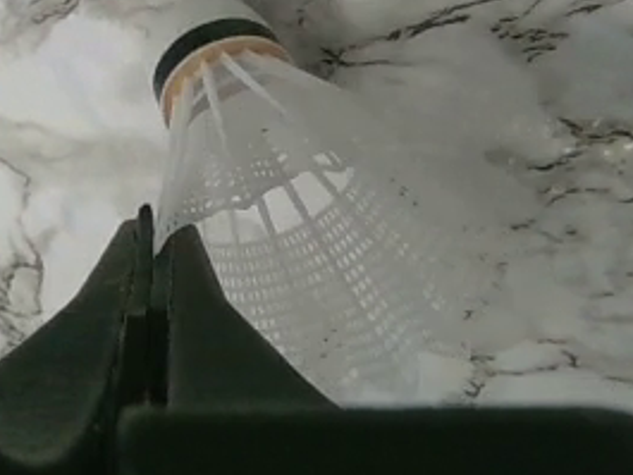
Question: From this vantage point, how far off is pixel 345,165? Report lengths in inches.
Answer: around 7.2 inches

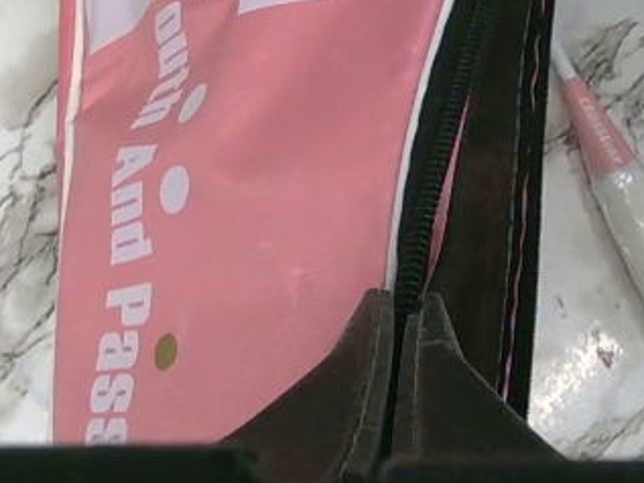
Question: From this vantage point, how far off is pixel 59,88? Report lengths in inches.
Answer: around 12.5 inches

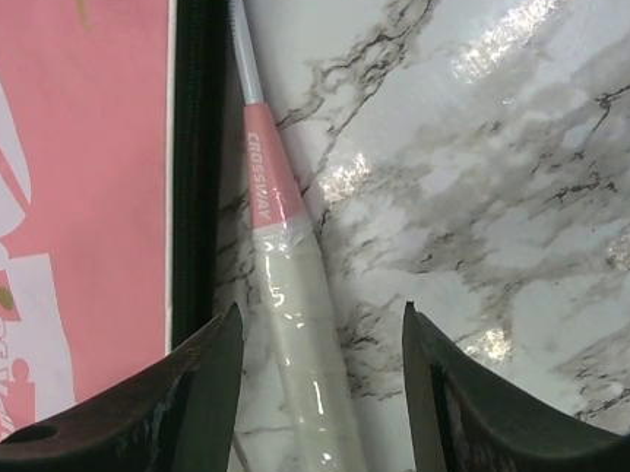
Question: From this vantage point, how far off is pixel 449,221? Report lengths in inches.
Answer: around 8.4 inches

